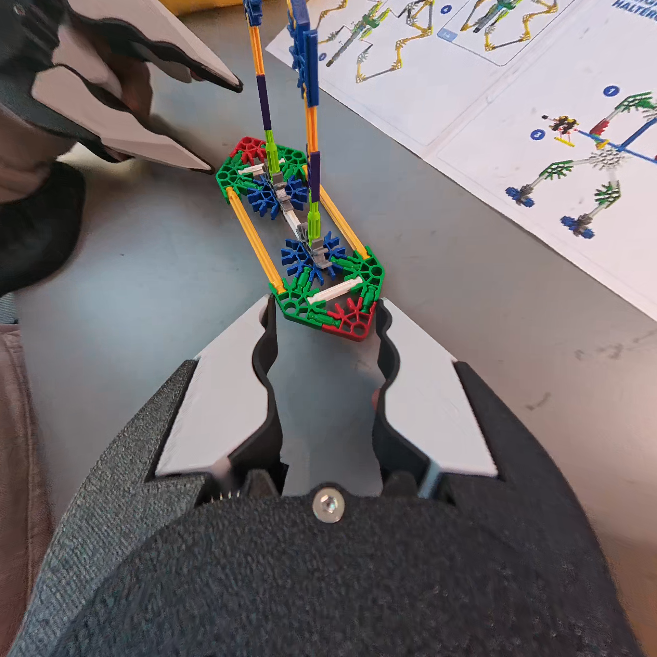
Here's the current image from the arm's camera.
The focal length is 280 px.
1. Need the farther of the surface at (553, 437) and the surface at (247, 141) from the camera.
The surface at (247, 141).
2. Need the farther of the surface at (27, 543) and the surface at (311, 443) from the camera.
The surface at (27, 543).
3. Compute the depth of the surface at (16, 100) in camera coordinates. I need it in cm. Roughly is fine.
16cm.
